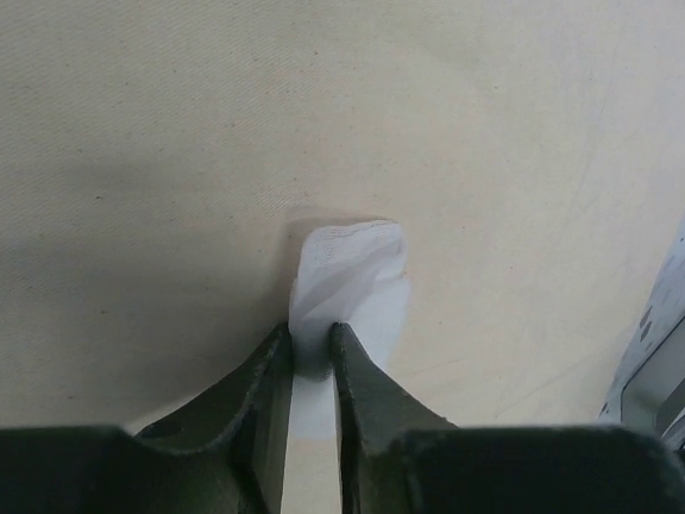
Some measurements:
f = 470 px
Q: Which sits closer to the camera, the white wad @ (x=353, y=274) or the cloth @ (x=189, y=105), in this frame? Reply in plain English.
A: Between the white wad @ (x=353, y=274) and the cloth @ (x=189, y=105), the one closer to the camera is the cloth.
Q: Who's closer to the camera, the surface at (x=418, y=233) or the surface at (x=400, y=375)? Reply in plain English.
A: Comparing the surface at (x=418, y=233) and the surface at (x=400, y=375), the smaller distance from the camera belongs to the surface at (x=418, y=233).
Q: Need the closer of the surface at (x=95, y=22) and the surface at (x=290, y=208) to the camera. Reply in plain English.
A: Of the surface at (x=95, y=22) and the surface at (x=290, y=208), nearest the camera position is the surface at (x=95, y=22).
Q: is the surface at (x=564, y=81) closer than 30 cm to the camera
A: yep
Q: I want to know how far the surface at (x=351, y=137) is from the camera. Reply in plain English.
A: From where the picture was taken, the surface at (x=351, y=137) is about 12.8 cm away.
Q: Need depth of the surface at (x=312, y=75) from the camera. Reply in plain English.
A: The depth of the surface at (x=312, y=75) is 11.4 cm.
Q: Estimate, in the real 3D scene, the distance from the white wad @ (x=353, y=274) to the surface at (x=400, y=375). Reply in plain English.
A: The segment joining the white wad @ (x=353, y=274) and the surface at (x=400, y=375) has a length of 6.5 cm.
